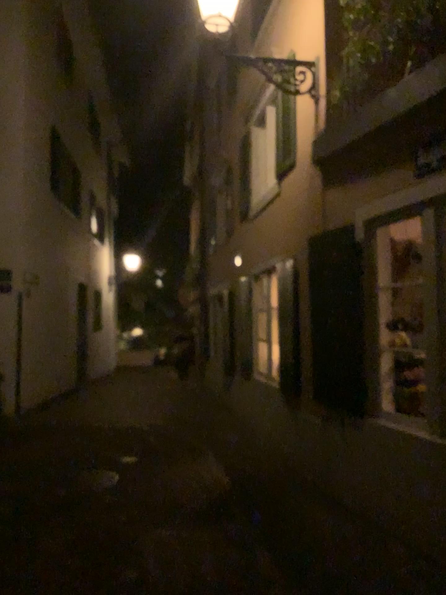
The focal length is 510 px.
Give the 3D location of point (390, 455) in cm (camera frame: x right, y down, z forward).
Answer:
(119, 116, 357)

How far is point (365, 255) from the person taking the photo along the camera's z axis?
3963mm

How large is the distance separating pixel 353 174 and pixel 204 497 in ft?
10.3

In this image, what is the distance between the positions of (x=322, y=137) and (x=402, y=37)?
1247 mm

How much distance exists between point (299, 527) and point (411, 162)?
2.78m

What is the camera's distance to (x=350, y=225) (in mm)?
4156

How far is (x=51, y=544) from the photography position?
3.68 metres

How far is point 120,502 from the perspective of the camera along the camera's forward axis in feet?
14.9

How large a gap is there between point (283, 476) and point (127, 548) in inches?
74.1

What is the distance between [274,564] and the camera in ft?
10.8

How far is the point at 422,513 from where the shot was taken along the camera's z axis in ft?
10.7

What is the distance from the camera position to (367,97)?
3812mm

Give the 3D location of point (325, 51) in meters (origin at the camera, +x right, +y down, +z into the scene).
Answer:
(0.94, -2.18, 4.59)

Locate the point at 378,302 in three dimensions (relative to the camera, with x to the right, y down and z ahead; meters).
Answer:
(1.23, 0.09, 3.96)

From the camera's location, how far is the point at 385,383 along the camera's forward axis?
393cm

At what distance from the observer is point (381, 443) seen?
12.1 ft
